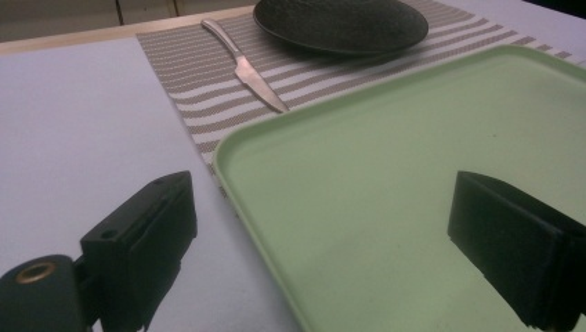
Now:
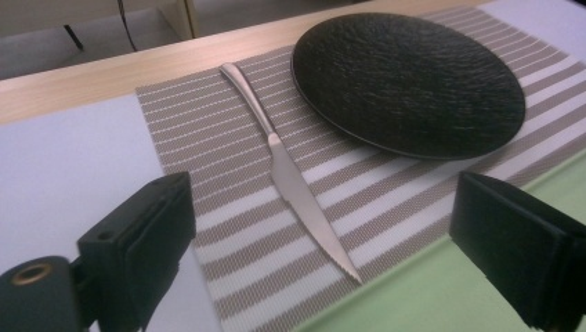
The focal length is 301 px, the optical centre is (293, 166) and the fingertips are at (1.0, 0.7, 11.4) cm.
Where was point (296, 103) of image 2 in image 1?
[258, 40]
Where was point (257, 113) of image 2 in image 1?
[228, 44]
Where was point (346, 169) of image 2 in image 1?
[292, 70]
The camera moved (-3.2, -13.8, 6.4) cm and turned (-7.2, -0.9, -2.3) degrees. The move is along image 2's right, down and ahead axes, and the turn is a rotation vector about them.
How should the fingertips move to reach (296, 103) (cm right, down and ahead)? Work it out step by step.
Match in image 1: (258, 40)
Lens distortion: small
Without the rotation = (258, 40) rotated by (7.2, 0.9, 2.3) degrees = (267, -8)
Parallax in y = -8 - 103 = -111 px
Pixels from centre = -8 - 166 = -174 px
Depth = (focal length * move down - pixels from centre * move ahead) / parallax = (301 * (-13.8) - (-174) * 6.4) / (-111) = (-4153.8 - (-1113.6)) / (-111) = -3040.2 / (-111) = 27.4 cm
Right of the camera = (x - centre x) * depth / focal length = (296 - 293) * 27.4 / 301 = 0.3 cm
Down from the camera = (y - centre y) * depth / focal length = (103 - 166) * 27.4 / 301 = -5.7 cm
Offset = (right, down, depth) - fingertips = (0.3, -5.7, 27.4) - (1.0, 0.7, 11.4) = (-0.7, -6.4, 16.0) cm
Is that point where the fingertips would close? no
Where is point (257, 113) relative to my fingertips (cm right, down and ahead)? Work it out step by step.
Match in image 1: (228, 44)
Lens distortion: small
Without the rotation = (228, 44) rotated by (7.2, 0.9, 2.3) degrees = (235, -5)
Parallax in y = -5 - 113 = -118 px
Pixels from centre = -5 - 166 = -171 px
Depth = (focal length * move down - pixels from centre * move ahead) / parallax = (301 * (-13.8) - (-171) * 6.4) / (-118) = (-4153.8 - (-1094.4)) / (-118) = -3059.4 / (-118) = 25.9 cm
Right of the camera = (x - centre x) * depth / focal length = (257 - 293) * 25.9 / 301 = -3.1 cm
Down from the camera = (y - centre y) * depth / focal length = (113 - 166) * 25.9 / 301 = -4.6 cm
Offset = (right, down, depth) - fingertips = (-3.1, -4.6, 25.9) - (1.0, 0.7, 11.4) = (-4.1, -5.3, 14.5) cm
Is that point where the fingertips would close? no
